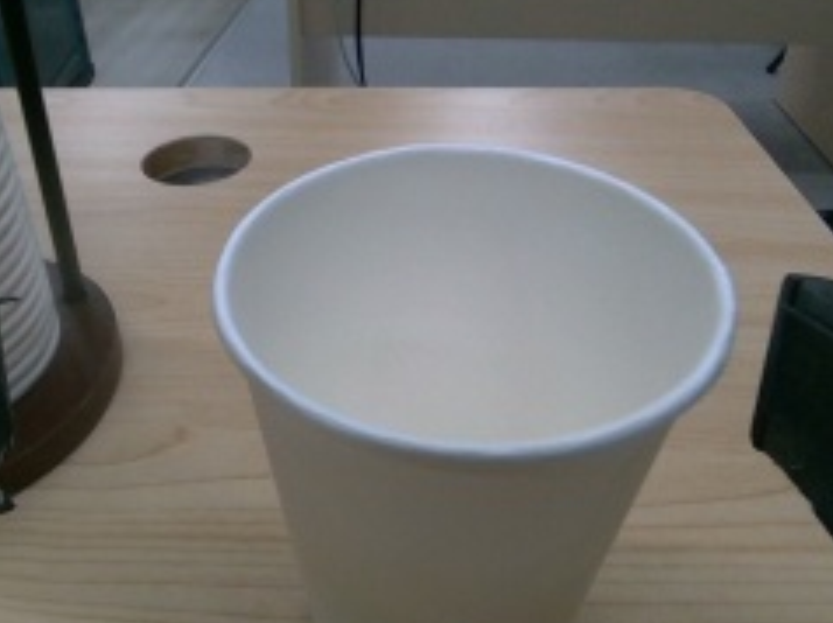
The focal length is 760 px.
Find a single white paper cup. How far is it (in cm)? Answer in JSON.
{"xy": [474, 397], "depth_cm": 16.4}
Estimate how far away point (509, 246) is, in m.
0.148
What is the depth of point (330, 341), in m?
0.149
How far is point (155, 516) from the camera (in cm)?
18.6
